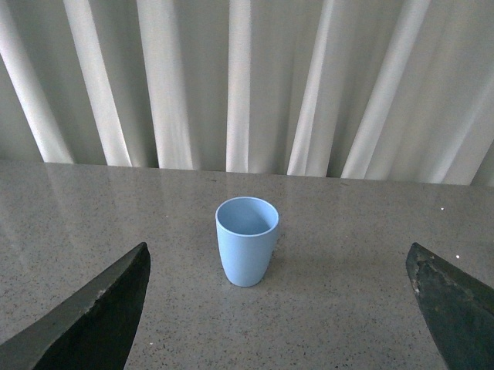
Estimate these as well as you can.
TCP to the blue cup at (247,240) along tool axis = 8 in
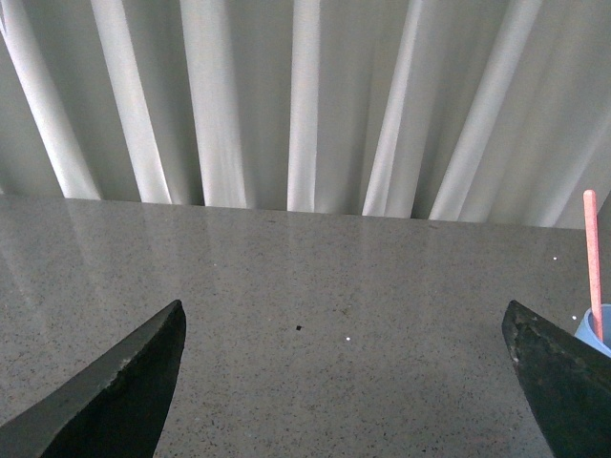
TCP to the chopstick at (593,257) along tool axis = 7 in
